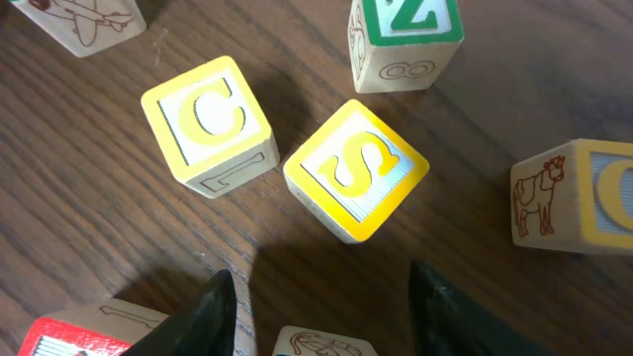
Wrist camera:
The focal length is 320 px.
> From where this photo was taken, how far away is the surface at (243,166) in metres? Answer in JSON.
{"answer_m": 0.099}
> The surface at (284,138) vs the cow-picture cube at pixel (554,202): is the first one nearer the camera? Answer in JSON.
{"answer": false}
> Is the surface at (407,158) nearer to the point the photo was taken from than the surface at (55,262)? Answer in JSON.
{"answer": true}
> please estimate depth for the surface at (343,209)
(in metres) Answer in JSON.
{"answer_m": 0.085}
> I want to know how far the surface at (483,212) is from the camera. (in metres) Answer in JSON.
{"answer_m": 0.115}
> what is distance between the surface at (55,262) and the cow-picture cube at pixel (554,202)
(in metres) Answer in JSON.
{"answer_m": 0.163}
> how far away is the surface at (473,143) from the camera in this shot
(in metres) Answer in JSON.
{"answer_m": 0.121}
